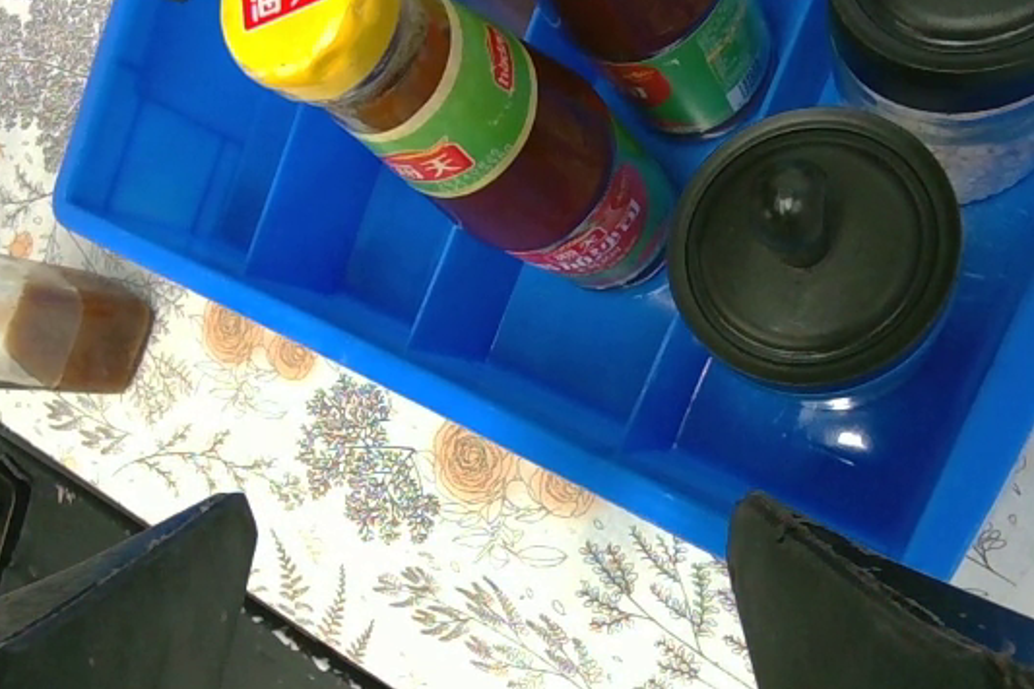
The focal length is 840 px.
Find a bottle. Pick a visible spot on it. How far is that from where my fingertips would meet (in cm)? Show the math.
Where the fingertips would meet: pixel (486, 503), depth ≈ 14.9 cm
Bottle: pixel (474, 113), depth ≈ 17.6 cm
Forward = object depth − fingertip depth = 17.6 − 14.9 = 2.7 cm
Right of the fingertips ≈ -0.3 cm
Down from the fingertips ≈ -7.8 cm
Total distance = √(forward² + right² + down²) = √(2.7² + (-0.3)² + (-7.8)²) = 8.3 cm
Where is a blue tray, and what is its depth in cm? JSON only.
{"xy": [224, 187], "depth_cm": 39.8}
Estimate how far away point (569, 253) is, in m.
0.245
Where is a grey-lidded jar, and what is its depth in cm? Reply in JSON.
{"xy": [976, 6], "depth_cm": 16.7}
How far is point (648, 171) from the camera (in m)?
0.256
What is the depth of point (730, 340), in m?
0.188
